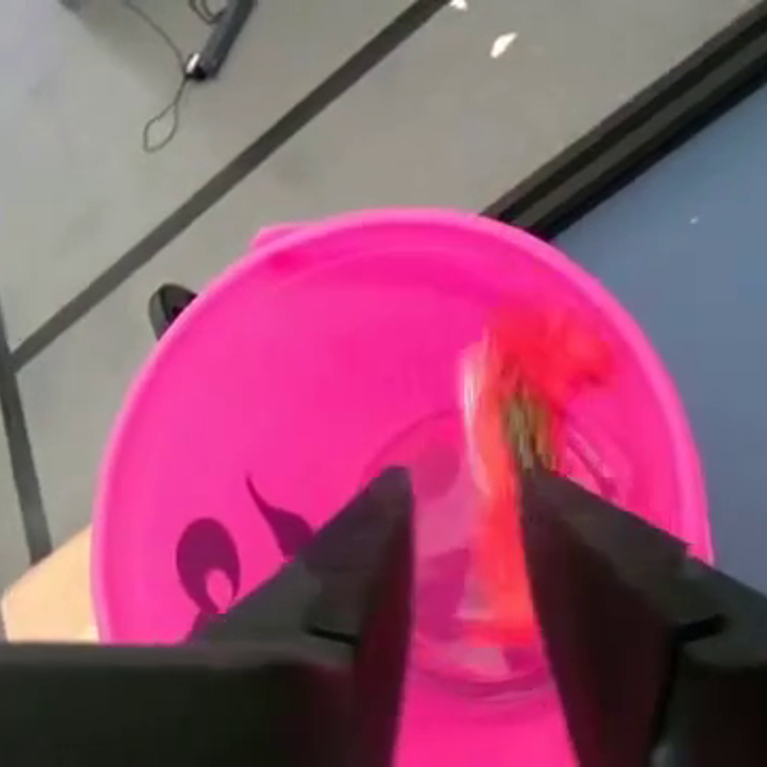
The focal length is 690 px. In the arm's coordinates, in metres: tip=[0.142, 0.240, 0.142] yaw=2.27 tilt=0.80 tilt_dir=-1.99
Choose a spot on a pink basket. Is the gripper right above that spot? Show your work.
Pink basket: pixel (186, 429)
Where the gripper would land: (609, 582)
Error right in the image ~ -0.100 m
Error up in the image ~ 0.038 m
Image right, in the arm's axes = (cos(yaw), sin(yaw)) = (cos(2.27), sin(2.27)) = (-0.644, 0.765)
Image up, in the arm's axes = (-sin(yaw), cos(yaw)) = (-0.765, -0.644)
Move = error right * image right + error up * image up = -0.100 * (-0.644, 0.765) + 0.038 * (-0.765, -0.644) = (0.035, -0.101) m
Goal = tip + move = (0.142, 0.240) + (0.035, -0.101) = (0.177, 0.139) m
Distance to move = sqrt(0.035**2 + (-0.101)**2) = 0.107 m
Lined up (within 0.02 m)? 0.107 >= 0.02, so no
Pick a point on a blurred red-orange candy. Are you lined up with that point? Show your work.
Blurred red-orange candy: pixel (533, 388)
Where the gripper would land: (609, 582)
Error right in the image ~ -0.001 m
Error up in the image ~ 0.040 m
Image right, in the arm's axes = (cos(yaw), sin(yaw)) = (cos(2.27), sin(2.27)) = (-0.644, 0.765)
Image up, in the arm's axes = (-sin(yaw), cos(yaw)) = (-0.765, -0.644)
Move = error right * image right + error up * image up = -0.001 * (-0.644, 0.765) + 0.040 * (-0.765, -0.644) = (-0.030, -0.027) m
Goal = tip + move = (0.142, 0.240) + (-0.030, -0.027) = (0.112, 0.213) m
Distance to move = sqrt((-0.030)**2 + (-0.027)**2) = 0.040 m
Lined up (within 0.02 m)? 0.040 >= 0.02, so no
